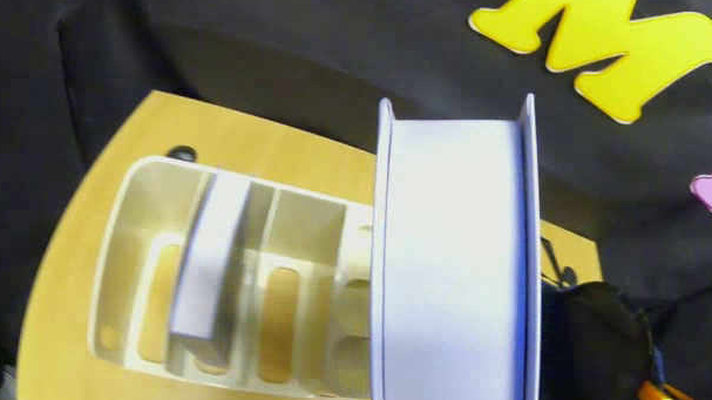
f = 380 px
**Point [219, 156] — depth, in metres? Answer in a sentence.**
From the lens, point [219, 156] is about 0.625m away.

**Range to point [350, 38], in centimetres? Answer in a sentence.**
Point [350, 38] has a depth from the camera of 49.0cm.

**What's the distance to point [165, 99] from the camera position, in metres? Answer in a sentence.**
The camera sees point [165, 99] at a depth of 0.644m.

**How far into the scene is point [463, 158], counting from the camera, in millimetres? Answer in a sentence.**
Point [463, 158] has a depth from the camera of 96mm.

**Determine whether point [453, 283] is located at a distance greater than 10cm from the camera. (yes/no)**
No

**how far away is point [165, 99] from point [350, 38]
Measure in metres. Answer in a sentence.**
A straight line from point [350, 38] to point [165, 99] would be 0.390m long.

